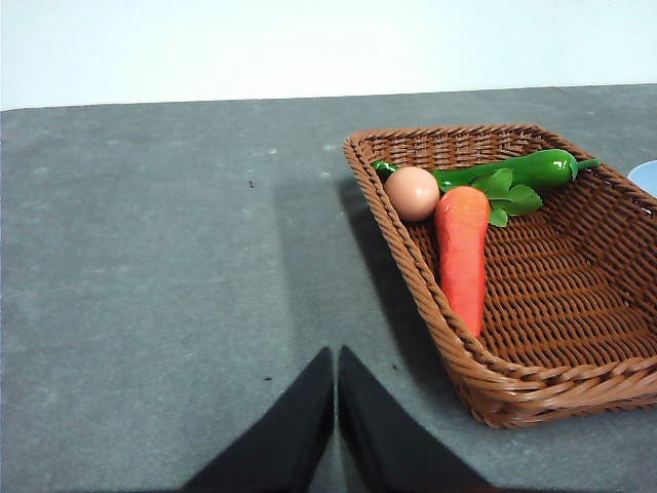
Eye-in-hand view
Q1. I need the actual distance from the spot at pixel (x=382, y=340) to the spot at pixel (x=561, y=370), not the on-screen one.
A1. 118 mm

Q2. Work out whether the spot at pixel (x=234, y=444) or the spot at pixel (x=458, y=362) is the more distant one.
A2. The spot at pixel (x=458, y=362)

Q3. How much more distant from the viewpoint is the spot at pixel (x=415, y=145) than the spot at pixel (x=382, y=340)?
A3. 137 mm

Q4. Is the spot at pixel (x=561, y=370) less than 90 mm away from where the picture was taken?
A4. Nope

